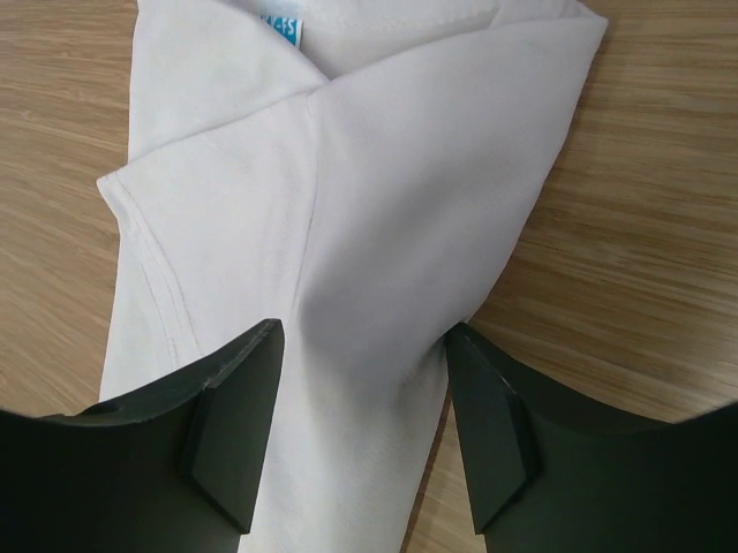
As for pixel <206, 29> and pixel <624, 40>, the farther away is pixel <206, 29>.
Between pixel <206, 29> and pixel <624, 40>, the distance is 15.5 centimetres.
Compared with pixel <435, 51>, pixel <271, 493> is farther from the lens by 6.1 centimetres.
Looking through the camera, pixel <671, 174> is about 11.5 centimetres away.
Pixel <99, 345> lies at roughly 27.7 centimetres from the camera.
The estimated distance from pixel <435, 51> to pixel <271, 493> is 17.7 centimetres.
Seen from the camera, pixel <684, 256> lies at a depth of 11.6 centimetres.
